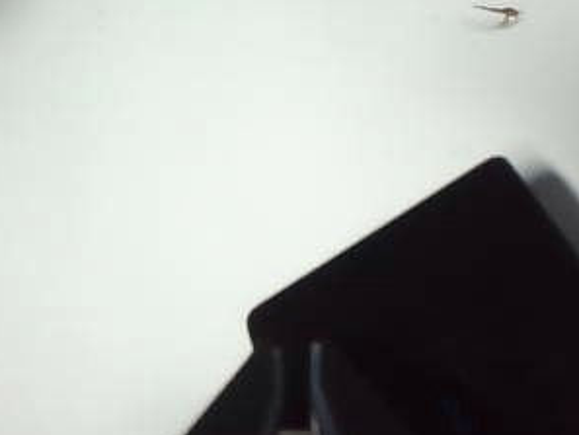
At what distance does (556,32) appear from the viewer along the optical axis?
16.6 cm

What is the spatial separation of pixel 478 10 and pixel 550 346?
84 millimetres

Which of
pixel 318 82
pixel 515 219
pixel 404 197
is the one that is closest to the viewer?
pixel 515 219

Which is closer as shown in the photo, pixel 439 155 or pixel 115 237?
pixel 439 155

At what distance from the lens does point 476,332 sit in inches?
4.87

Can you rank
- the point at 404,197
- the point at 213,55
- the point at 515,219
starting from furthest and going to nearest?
the point at 213,55 > the point at 404,197 > the point at 515,219

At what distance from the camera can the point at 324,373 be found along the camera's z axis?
9.0 centimetres

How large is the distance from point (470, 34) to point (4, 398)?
12.1cm

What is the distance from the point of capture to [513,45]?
0.17 meters

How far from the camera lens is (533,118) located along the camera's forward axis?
0.523 feet

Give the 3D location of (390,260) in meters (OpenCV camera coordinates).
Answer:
(0.016, 0.006, 0.137)

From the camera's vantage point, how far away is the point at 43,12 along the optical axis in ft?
0.86

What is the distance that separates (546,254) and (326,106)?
0.07m

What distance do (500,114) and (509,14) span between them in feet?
0.08

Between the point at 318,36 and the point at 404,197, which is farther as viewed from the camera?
the point at 318,36

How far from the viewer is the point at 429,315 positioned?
12.9 centimetres

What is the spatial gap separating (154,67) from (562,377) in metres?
0.14

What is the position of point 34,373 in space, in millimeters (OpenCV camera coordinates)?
(-53, 32, 187)

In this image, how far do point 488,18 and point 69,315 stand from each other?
107 millimetres

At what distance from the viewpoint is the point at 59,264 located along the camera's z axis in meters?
0.20

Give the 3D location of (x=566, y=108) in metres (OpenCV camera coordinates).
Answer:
(0.049, -0.019, 0.157)

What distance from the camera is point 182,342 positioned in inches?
6.77

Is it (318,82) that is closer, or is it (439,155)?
(439,155)
